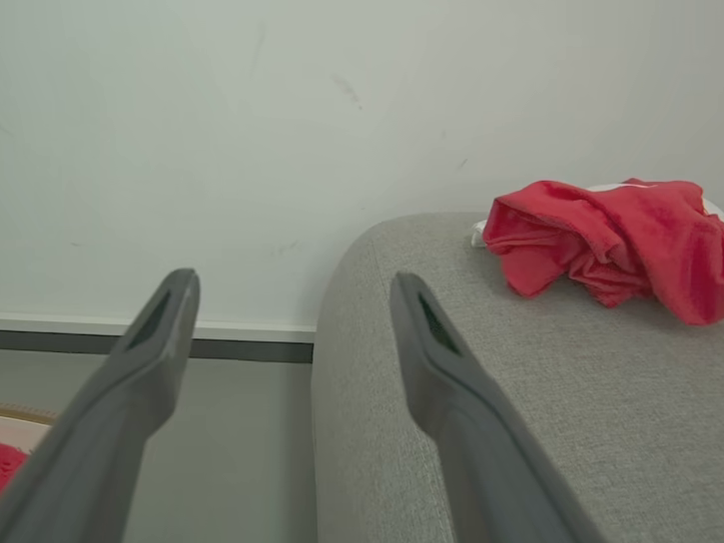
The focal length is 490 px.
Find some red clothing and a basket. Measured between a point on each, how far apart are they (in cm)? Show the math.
Red clothing: pixel (636, 237), depth ~ 29.4 cm
Basket: pixel (15, 426), depth ~ 49.3 cm
Offset in the image plane ~ 53.3 cm
Depth offset = 49.3 - 29.4 = 19.9 cm
Distance = sqrt(offset in the image plane**2 + depth offset**2) = sqrt(53.3**2 + 19.9**2) = 56.9 cm
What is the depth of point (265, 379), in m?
0.75
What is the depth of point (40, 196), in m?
0.64
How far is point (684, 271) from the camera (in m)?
0.29
